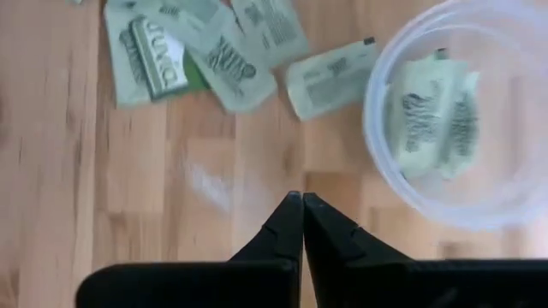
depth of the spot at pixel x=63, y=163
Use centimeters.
Roughly 17.2 cm from the viewpoint.
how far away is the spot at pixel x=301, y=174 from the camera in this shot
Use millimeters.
Estimated at 176 mm.
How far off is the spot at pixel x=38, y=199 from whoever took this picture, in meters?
The spot at pixel x=38, y=199 sits about 0.172 m away.
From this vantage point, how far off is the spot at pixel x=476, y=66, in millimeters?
180 mm from the camera.
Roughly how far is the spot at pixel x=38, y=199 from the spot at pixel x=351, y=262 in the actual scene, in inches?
It's about 7.9 in.
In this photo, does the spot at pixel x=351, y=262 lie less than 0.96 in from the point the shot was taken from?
no
